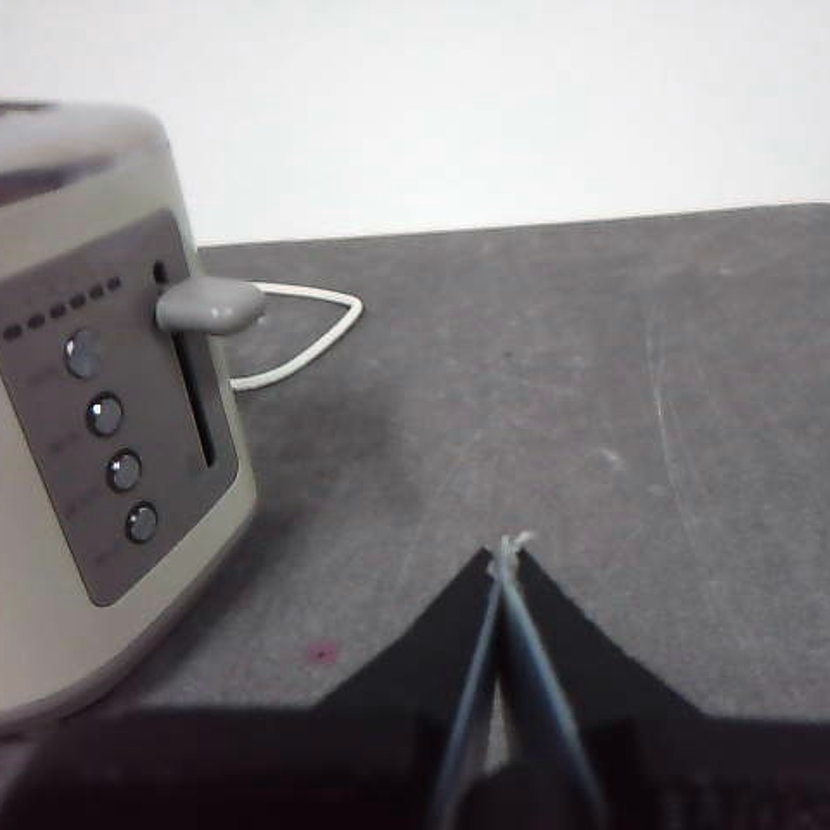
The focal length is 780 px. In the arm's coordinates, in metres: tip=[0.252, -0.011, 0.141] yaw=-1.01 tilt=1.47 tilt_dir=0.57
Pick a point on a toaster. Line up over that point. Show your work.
Toaster: at (68, 396)
Where the gripper would land: below the image
Gap right in the image ~ -0.128 m
Gap up in the image ~ 0.095 m
Image right, in the arm's axes = (cos(yaw), sin(yaw)) = (cos(-1.01), sin(-1.01)) = (0.532, -0.847)
Image up, in the arm's axes = (-sin(yaw), cos(yaw)) = (0.847, 0.532)
Move = gap right * image right + gap up * image up = -0.128 * (0.532, -0.847) + 0.095 * (0.847, 0.532) = (0.012, 0.159) m
Goal = tip + move = (0.252, -0.011) + (0.012, 0.159) = (0.264, 0.148) m
Distance to move = sqrt(0.012**2 + 0.159**2) = 0.159 m
Lined up before moving (within 0.02 m)? 0.159 >= 0.02, so no
